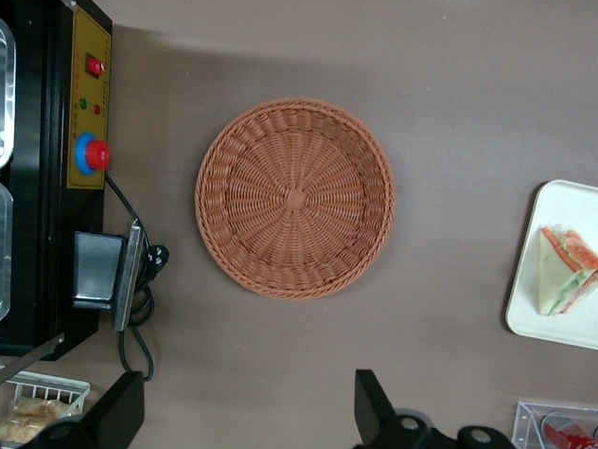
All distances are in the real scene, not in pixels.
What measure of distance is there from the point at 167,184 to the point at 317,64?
0.30 meters

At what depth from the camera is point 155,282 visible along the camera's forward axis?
58.9 centimetres

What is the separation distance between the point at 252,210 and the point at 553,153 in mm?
498

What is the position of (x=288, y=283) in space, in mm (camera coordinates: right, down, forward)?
(-17, 91, 562)

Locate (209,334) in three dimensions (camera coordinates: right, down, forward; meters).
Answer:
(-0.146, 0.181, 0.599)

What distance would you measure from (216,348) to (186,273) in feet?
0.44

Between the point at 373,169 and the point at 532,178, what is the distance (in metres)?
0.28

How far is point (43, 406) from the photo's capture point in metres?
0.56

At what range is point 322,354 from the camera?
60.8 centimetres

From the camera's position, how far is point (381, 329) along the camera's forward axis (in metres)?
0.61

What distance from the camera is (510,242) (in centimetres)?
60.6

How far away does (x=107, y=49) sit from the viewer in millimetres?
537

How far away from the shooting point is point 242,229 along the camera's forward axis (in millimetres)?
573

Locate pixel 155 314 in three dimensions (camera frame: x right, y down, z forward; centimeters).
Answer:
(-23.3, 14.7, 59.3)

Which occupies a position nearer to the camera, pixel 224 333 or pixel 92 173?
pixel 92 173

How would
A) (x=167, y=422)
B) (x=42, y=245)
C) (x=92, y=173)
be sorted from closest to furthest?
(x=42, y=245), (x=92, y=173), (x=167, y=422)

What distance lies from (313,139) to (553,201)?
41.0 centimetres

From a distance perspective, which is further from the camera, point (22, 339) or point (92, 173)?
point (92, 173)

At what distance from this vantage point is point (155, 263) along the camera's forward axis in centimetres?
55.8

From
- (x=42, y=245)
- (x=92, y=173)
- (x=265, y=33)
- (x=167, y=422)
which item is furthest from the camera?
(x=167, y=422)

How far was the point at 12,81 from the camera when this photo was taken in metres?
0.43

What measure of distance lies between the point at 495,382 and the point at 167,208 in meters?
0.62

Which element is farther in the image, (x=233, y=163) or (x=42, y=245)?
(x=233, y=163)
